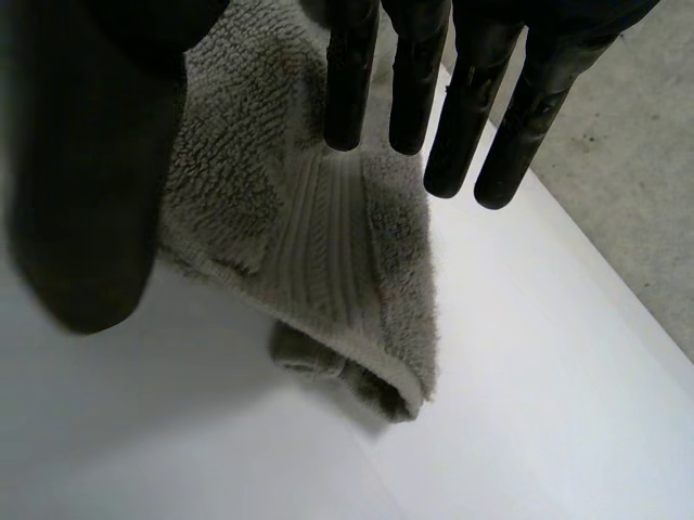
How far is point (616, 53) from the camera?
0.502m

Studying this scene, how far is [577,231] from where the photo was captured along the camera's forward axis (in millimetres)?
548

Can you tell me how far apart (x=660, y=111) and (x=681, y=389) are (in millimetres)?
317

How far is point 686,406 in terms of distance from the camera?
454 millimetres

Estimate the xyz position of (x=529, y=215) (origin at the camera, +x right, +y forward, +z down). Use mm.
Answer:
(214, 490, -48)

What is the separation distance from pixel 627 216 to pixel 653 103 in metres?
0.133

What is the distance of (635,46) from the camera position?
1.609 feet

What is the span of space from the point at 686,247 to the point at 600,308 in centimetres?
15.0

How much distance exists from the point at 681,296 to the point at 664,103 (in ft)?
0.756

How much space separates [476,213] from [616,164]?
0.240 meters

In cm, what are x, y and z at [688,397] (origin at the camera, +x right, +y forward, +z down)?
(38.0, 46.6, 15.5)

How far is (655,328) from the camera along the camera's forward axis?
51.7 cm

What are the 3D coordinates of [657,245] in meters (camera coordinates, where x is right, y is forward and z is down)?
(0.384, 0.517, -0.014)

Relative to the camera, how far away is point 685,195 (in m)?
0.493

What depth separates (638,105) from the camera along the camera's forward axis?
0.501m

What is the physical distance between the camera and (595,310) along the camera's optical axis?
455 millimetres

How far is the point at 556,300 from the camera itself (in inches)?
16.56

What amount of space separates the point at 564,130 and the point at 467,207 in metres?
0.237
